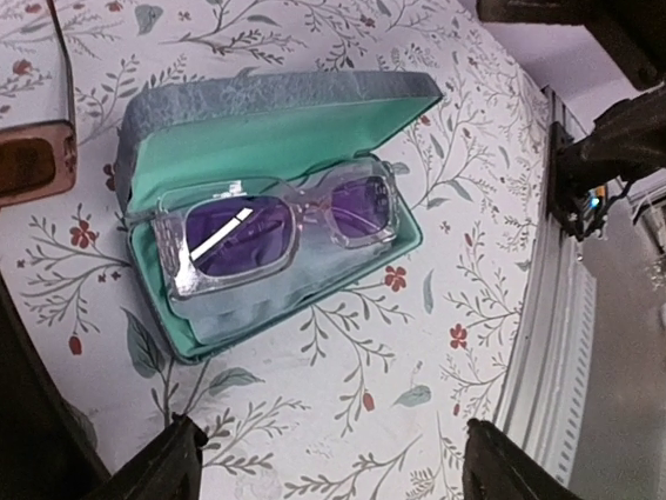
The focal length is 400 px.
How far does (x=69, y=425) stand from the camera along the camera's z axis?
0.365ft

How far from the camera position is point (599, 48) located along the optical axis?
479mm

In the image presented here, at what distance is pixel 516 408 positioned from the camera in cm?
26.5

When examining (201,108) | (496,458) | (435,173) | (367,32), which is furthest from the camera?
(367,32)

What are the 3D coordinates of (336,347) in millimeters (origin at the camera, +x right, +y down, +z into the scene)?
(2, 51, 207)

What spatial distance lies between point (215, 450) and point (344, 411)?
0.070 m

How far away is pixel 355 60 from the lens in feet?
0.990

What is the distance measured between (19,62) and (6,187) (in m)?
0.085

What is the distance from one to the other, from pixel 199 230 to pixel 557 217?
38.5 centimetres

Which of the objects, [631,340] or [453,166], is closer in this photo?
[453,166]

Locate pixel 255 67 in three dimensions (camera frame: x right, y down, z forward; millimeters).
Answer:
(-51, -121, 244)

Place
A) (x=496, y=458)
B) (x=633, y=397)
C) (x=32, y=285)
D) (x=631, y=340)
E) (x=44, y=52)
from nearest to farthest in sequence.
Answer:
1. (x=496, y=458)
2. (x=32, y=285)
3. (x=44, y=52)
4. (x=633, y=397)
5. (x=631, y=340)

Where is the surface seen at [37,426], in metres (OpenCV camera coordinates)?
(-0.099, 0.060, 0.101)

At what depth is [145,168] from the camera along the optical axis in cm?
12.7

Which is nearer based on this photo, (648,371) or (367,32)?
(367,32)

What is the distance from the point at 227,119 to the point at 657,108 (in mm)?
141

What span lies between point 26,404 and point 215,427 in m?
0.084

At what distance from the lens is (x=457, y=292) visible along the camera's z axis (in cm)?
27.0

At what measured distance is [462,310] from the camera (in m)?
0.267

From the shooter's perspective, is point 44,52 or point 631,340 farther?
point 631,340

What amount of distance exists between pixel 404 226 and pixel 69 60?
22.2cm

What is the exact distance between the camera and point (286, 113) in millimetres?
137

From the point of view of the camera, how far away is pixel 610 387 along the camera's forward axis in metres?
0.359
